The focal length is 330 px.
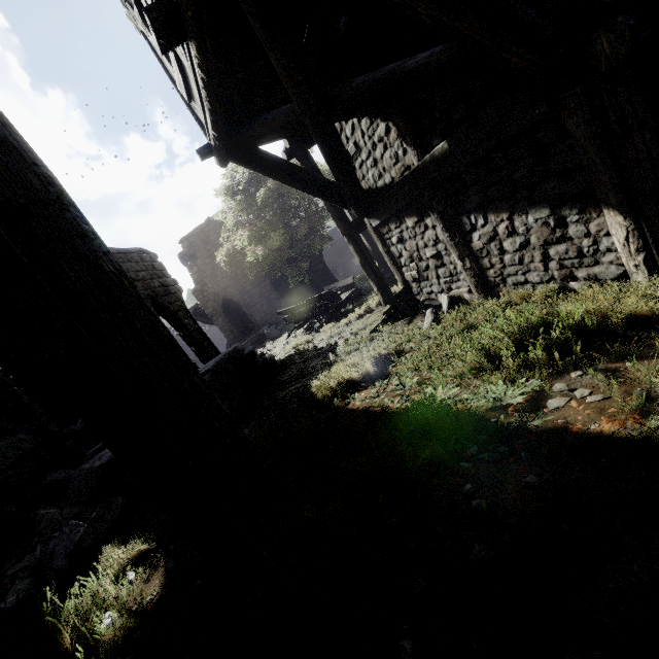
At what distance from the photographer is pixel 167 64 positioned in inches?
228

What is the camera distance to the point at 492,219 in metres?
4.52

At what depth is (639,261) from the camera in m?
3.21

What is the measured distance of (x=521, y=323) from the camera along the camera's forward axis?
3107 mm

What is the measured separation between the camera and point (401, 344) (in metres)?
5.76

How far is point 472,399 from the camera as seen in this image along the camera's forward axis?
300cm

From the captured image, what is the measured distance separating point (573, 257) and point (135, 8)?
7735 mm

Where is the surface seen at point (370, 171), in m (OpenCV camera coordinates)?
(0.80, -3.10, 6.46)

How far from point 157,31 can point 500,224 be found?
460cm

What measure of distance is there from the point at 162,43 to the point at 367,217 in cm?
470

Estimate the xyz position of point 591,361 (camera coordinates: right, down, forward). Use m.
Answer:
(2.15, 0.27, 2.70)

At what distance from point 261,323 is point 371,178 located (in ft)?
76.9

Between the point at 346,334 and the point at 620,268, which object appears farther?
the point at 346,334

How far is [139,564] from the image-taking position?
2.90 meters

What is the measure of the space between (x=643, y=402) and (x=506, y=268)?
128 inches

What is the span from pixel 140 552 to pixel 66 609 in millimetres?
827

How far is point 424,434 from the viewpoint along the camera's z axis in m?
2.49

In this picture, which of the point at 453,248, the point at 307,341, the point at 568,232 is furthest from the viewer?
the point at 307,341

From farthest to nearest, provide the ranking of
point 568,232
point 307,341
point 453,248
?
point 307,341 > point 453,248 > point 568,232

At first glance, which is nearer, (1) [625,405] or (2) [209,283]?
(1) [625,405]

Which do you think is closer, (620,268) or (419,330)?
(620,268)

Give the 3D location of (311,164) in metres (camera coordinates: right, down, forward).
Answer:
(-0.50, -4.59, 9.16)

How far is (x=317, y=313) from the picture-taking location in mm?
13086
